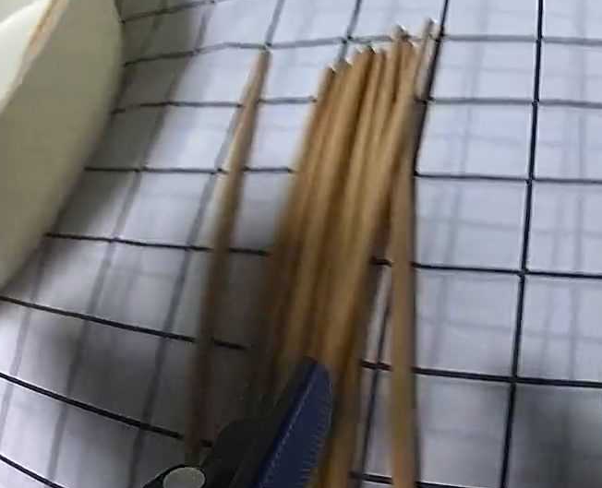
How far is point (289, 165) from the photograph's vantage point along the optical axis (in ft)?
0.809

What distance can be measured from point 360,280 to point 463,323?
1.59 inches

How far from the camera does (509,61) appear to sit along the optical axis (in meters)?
0.231

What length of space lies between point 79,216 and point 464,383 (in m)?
0.211

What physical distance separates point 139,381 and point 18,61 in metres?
0.260

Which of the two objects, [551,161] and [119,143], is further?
[119,143]

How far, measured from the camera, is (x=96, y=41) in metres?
0.279

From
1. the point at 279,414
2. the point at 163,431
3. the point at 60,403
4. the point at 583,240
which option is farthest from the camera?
the point at 60,403

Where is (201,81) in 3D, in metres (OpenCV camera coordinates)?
(-0.056, -0.085, 0.295)

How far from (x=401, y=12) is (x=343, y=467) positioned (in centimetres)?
21.2

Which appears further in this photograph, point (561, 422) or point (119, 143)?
point (119, 143)

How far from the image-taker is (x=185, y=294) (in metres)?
0.238

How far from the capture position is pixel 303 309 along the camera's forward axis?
20.9cm

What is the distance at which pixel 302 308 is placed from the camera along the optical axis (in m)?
0.209

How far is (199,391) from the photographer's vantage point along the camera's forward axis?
21.5 cm

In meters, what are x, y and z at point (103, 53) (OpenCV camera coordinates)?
(-0.114, -0.101, 0.289)

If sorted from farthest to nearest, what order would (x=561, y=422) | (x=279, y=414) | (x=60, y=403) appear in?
(x=60, y=403) → (x=561, y=422) → (x=279, y=414)

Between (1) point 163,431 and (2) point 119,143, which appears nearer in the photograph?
(1) point 163,431

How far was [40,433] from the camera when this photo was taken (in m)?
0.237

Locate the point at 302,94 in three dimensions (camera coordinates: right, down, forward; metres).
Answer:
(-0.001, -0.070, 0.264)

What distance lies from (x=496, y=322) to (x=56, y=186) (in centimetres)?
22.0

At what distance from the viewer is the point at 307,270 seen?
8.48 inches

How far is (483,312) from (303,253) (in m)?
0.073
